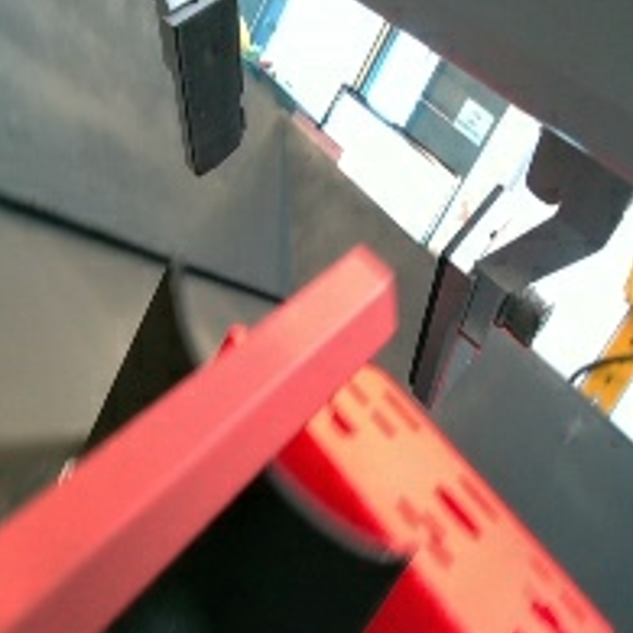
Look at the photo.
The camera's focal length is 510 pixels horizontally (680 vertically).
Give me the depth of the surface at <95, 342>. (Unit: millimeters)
About 273 mm from the camera.

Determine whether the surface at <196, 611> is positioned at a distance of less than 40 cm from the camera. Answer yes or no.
Yes

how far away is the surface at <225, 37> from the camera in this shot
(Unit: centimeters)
Somewhere near 14.6 cm.

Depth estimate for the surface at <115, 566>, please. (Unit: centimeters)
Estimated at 11.7 cm.

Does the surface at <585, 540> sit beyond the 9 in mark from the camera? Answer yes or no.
Yes

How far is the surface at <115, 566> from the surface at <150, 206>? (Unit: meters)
I'd say 0.344 m.

